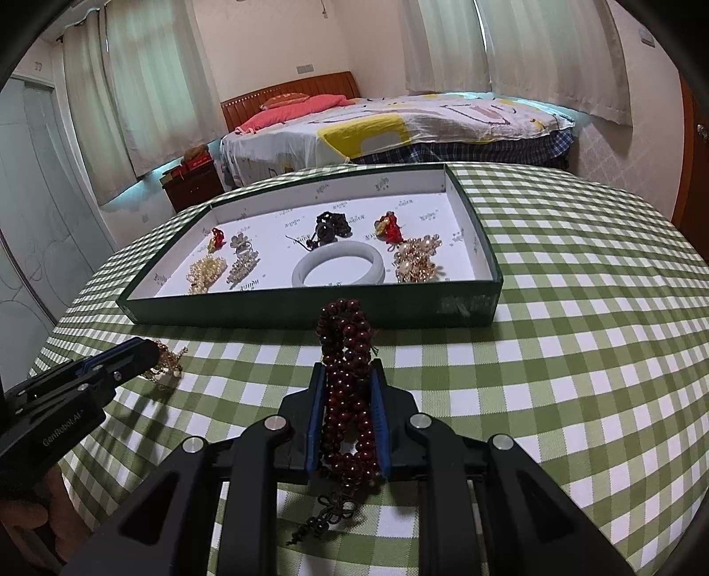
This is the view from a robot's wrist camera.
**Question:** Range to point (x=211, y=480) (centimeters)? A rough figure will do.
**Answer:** Along the camera's viewing axis, point (x=211, y=480) is 6 cm out.

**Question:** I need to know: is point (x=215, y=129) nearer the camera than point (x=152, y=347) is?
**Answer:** no

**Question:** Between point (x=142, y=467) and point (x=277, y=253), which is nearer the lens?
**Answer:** Depth-wise, of point (x=277, y=253) and point (x=142, y=467), the nearer is point (x=142, y=467).

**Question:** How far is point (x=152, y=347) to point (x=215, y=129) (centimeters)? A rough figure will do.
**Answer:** Measured point to point, point (x=152, y=347) and point (x=215, y=129) are 248 cm apart.

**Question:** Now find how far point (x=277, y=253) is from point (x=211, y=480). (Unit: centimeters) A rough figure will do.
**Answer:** From point (x=211, y=480) to point (x=277, y=253) it is 22 cm.

